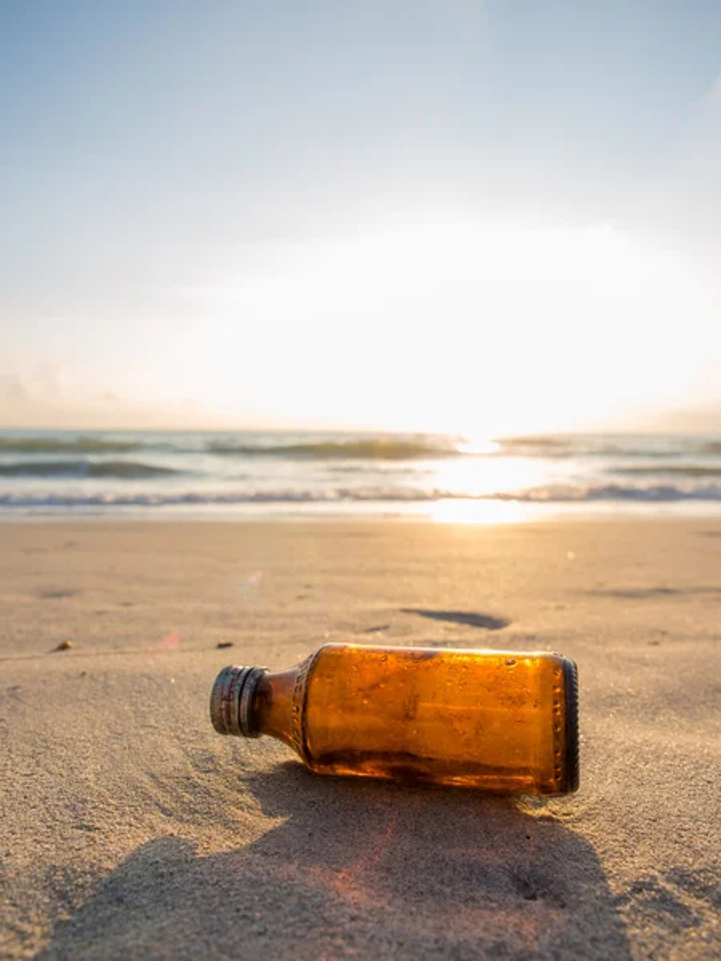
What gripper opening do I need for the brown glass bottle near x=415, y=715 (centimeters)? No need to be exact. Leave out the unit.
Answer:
5
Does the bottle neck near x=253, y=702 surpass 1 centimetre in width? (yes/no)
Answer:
Yes.
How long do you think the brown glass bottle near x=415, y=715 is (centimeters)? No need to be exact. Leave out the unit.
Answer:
13
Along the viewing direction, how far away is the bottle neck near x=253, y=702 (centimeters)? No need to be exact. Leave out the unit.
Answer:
39
